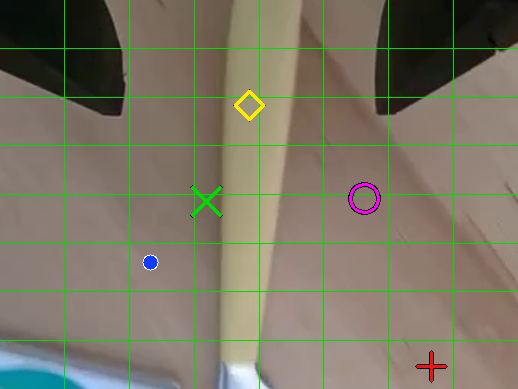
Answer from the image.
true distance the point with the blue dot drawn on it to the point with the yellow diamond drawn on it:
5.2 centimetres
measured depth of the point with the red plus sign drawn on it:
14.9 centimetres
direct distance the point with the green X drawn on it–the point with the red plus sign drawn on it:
8.3 centimetres
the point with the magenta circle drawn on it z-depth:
14.8 centimetres
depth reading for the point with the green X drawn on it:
14.3 centimetres
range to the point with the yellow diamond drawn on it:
14.4 centimetres
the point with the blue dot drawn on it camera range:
14.2 centimetres
